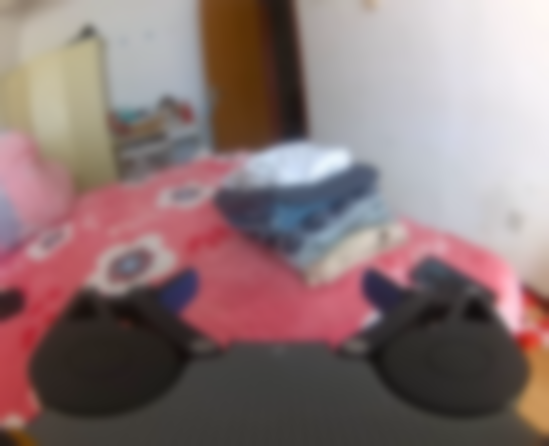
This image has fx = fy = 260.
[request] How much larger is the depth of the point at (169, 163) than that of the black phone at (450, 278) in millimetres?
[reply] Behind the black phone at (450, 278), at a greater camera distance, sits the point at (169, 163), by 1716 mm.
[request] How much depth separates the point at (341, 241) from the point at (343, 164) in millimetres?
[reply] The range offset of the point at (343, 164) beyond the point at (341, 241) is 70 mm.
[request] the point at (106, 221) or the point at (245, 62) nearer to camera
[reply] In the comparison between the point at (106, 221) and the point at (245, 62), the closer to the camera is the point at (106, 221).
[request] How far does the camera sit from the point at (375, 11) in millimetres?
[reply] Along the camera's viewing axis, the point at (375, 11) is 1038 mm out.
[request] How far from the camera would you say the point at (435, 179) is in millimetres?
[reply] The distance between the lens and the point at (435, 179) is 1129 mm.
